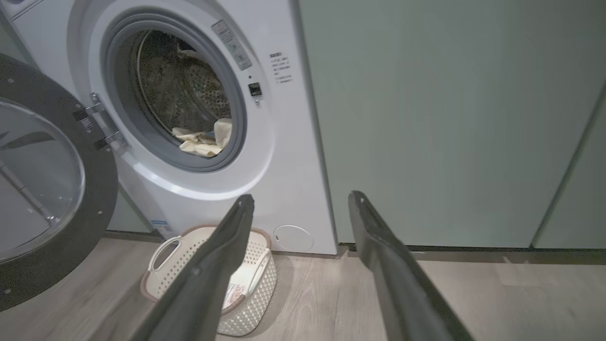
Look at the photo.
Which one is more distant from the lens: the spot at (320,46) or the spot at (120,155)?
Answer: spot at (120,155)
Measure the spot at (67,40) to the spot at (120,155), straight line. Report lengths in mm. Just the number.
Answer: 271
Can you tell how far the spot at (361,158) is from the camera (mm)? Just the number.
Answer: 437
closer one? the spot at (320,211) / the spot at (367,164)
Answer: spot at (367,164)
